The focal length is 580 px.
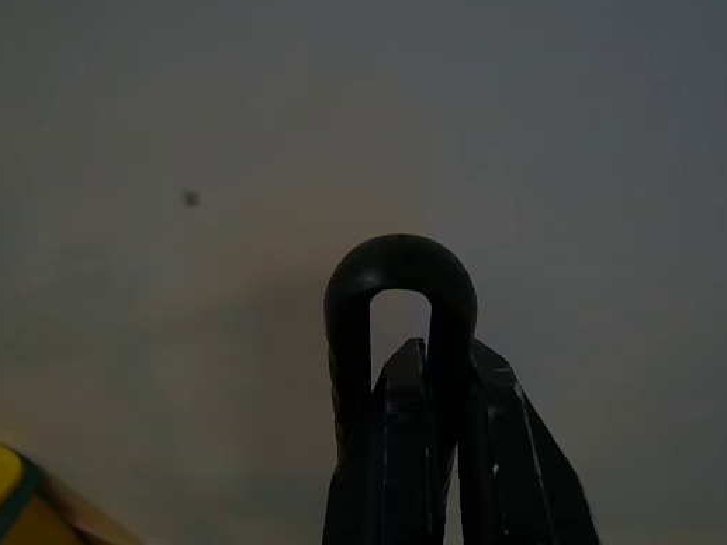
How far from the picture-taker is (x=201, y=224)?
0.31 m

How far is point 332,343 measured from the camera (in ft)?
0.30

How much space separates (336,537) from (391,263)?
0.04 metres

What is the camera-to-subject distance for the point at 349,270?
0.280ft

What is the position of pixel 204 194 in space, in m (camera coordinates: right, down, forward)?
(-0.080, -0.039, 0.296)

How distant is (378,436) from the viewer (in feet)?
0.25

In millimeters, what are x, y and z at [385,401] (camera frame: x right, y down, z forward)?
(3, 19, 83)

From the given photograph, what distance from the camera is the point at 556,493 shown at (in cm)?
6.7

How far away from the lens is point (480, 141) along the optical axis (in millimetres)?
207

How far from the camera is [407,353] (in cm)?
9.5

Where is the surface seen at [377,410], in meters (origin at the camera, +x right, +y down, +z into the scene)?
(0.002, 0.020, 0.082)

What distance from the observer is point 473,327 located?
3.38 inches

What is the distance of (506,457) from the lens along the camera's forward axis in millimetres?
71
